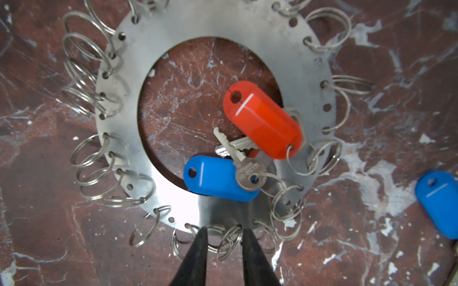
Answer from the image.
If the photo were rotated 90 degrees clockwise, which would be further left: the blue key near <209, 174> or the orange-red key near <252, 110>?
the blue key
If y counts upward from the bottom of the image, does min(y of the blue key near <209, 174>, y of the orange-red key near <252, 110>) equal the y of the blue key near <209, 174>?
yes
